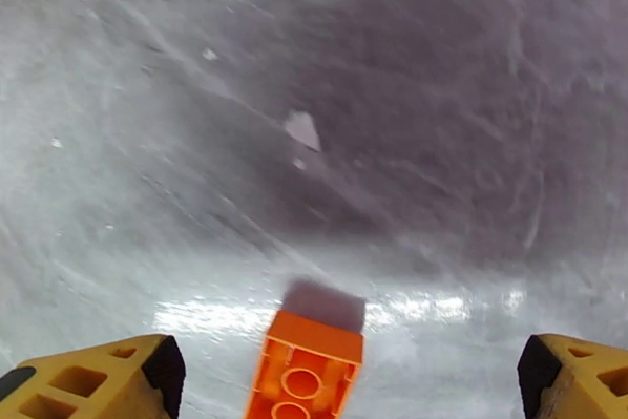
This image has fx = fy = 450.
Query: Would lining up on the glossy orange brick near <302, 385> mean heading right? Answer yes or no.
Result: No.
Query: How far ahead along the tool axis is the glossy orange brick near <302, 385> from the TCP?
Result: Roughly 0.020 m.
